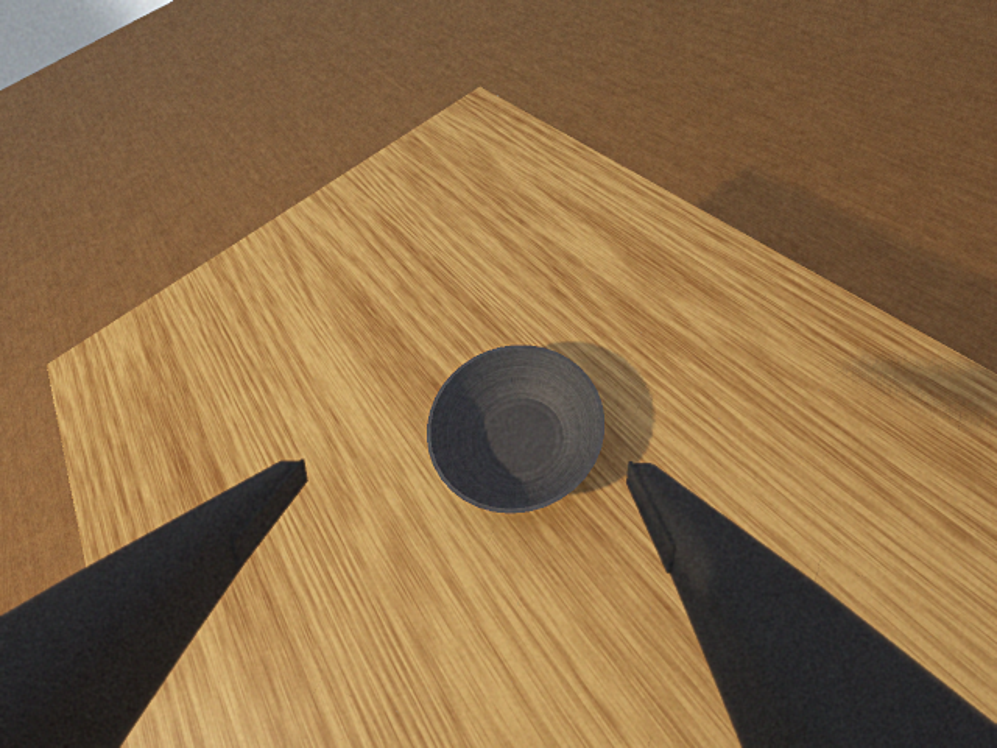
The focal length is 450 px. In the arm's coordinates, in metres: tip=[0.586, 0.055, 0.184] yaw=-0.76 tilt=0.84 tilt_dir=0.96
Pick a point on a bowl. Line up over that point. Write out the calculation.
Bowl: at (516, 429)
Spot straight below the gripper: (548, 566)
Error right in the image: about -0.021 m
Error up in the image: about 0.102 m
Image right, in the arm's axes = (cos(yaw), sin(yaw)) = (cos(-0.76), sin(-0.76)) = (0.725, -0.689)
Image up, in the arm's axes = (-sin(yaw), cos(yaw)) = (0.689, 0.725)
Move = error right * image right + error up * image up = -0.021 * (0.725, -0.689) + 0.102 * (0.689, 0.725) = (0.055, 0.088) m
New position = tip + move = (0.586, 0.055) + (0.055, 0.088) = (0.641, 0.143) m
Length of the move = sqrt(0.055^2 + 0.088^2) = 0.104 m
Lined up before moving (within 0.02 m)? 0.104 >= 0.02, so no
